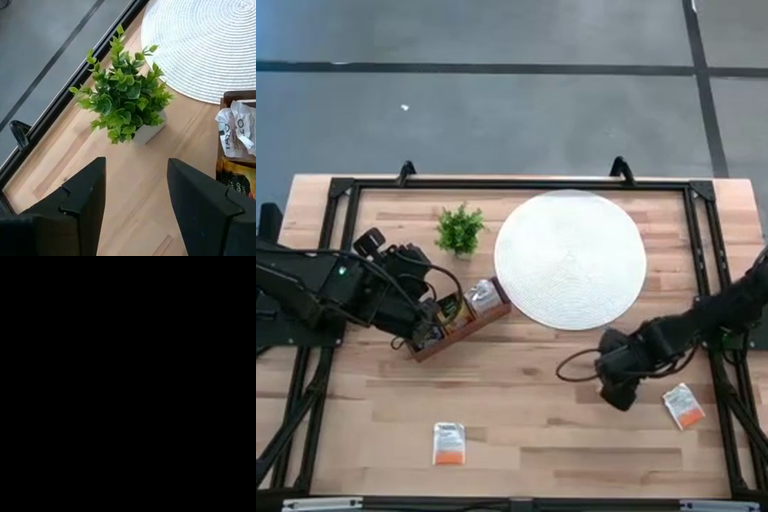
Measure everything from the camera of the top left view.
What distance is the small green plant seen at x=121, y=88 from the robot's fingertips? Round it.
about 16 centimeters
